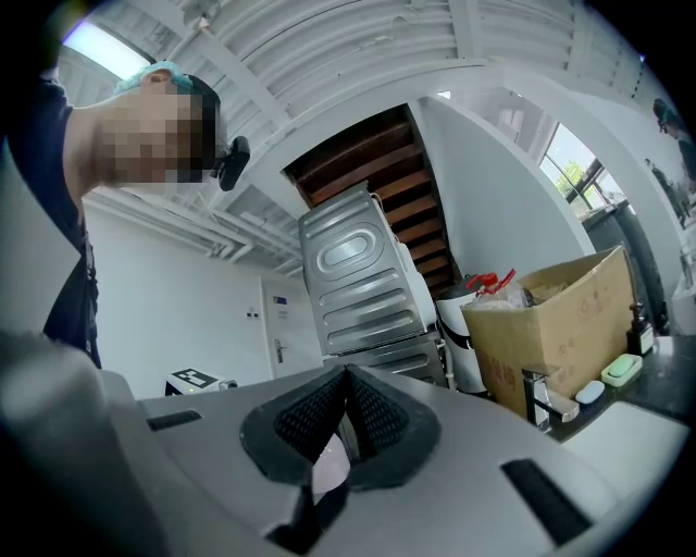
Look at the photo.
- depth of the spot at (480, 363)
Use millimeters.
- About 638 mm.
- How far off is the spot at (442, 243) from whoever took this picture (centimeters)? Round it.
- It's about 182 cm away.
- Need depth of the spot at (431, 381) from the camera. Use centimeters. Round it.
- Roughly 52 cm from the viewpoint.
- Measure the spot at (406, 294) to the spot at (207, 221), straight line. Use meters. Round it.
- About 1.93 m.
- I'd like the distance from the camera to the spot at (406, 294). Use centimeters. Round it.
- Roughly 64 cm from the viewpoint.
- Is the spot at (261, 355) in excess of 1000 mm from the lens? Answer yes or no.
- Yes
